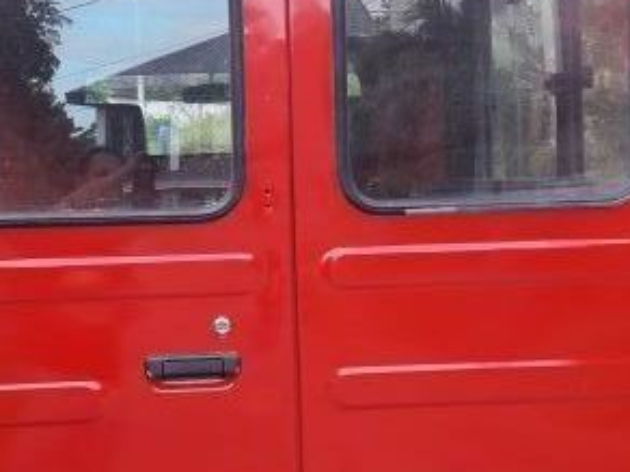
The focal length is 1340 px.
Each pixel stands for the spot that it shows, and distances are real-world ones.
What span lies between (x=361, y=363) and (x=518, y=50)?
788mm

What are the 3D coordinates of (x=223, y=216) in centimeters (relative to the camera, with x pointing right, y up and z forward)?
(-20, 4, 293)

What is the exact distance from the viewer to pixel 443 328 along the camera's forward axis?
2988mm

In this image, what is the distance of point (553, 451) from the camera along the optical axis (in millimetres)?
3034

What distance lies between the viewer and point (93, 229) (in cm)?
291

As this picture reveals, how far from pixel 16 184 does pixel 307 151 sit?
0.64 meters

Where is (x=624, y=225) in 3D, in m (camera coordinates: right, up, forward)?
(0.70, 0.02, 3.03)

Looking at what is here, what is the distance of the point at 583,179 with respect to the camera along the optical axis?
10.0 ft

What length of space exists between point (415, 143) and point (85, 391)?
35.9 inches

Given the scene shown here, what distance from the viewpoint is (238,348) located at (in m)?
2.94

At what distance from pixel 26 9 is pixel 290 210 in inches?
28.1

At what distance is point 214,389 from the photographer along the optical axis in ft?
9.63

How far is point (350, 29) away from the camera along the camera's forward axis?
9.72 ft

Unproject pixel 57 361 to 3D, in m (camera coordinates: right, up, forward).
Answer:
(-0.56, -0.27, 2.90)

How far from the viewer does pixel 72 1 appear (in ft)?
9.57

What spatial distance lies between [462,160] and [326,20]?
1.44ft

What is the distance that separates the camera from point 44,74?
9.62ft

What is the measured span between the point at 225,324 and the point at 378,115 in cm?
58
